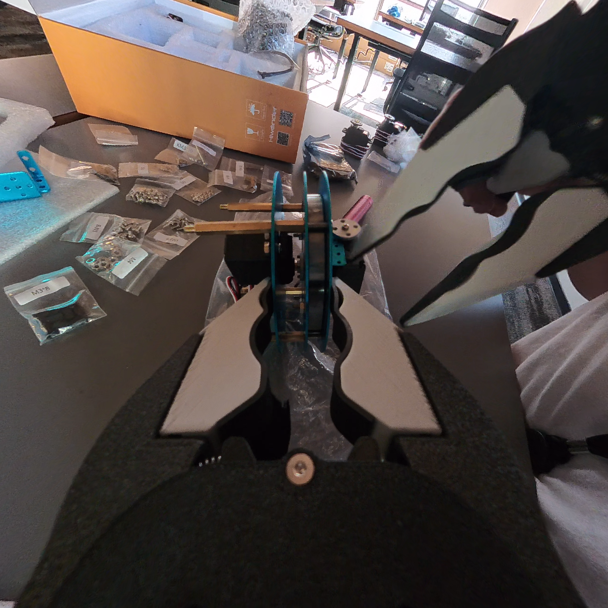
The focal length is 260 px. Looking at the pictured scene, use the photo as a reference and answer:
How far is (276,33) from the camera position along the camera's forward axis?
42.8 cm

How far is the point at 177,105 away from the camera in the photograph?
0.321m

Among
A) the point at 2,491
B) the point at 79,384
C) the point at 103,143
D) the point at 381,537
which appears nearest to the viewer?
the point at 381,537

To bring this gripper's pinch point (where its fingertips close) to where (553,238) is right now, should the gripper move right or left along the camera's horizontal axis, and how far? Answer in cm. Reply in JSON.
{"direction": "right", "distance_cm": 11.5}

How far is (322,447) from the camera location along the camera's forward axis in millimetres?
174

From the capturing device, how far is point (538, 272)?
121mm

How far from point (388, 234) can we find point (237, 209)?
8.0 cm

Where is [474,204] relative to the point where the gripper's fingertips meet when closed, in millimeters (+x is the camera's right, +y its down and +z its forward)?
(116, -53, 21)

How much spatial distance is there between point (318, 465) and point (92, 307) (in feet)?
0.698

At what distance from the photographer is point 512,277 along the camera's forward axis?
0.406 ft

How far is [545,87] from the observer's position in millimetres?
109

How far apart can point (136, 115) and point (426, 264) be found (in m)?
0.419

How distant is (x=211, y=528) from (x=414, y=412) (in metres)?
0.051

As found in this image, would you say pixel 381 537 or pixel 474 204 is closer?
pixel 381 537

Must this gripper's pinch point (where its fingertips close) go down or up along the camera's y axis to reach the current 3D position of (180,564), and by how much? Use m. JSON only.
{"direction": "down", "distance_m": 0.055}

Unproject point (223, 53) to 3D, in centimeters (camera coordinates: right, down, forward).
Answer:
(-12.5, -38.9, 39.6)

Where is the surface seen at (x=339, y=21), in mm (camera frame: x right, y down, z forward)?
(230, -1837, 1660)

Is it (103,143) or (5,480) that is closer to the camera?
(5,480)

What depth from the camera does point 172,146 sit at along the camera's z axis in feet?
1.089

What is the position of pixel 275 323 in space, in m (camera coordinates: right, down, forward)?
(-0.015, 0.010, 0.135)

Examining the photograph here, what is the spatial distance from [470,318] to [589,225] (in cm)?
19.1

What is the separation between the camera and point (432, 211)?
16.13 inches

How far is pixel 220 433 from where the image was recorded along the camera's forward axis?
6.3 centimetres

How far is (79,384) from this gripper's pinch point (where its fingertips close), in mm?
157

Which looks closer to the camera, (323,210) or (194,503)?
(194,503)

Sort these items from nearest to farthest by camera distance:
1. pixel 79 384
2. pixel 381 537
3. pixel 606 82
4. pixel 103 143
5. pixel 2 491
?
pixel 381 537 → pixel 606 82 → pixel 2 491 → pixel 79 384 → pixel 103 143

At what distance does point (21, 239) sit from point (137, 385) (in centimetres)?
16.0
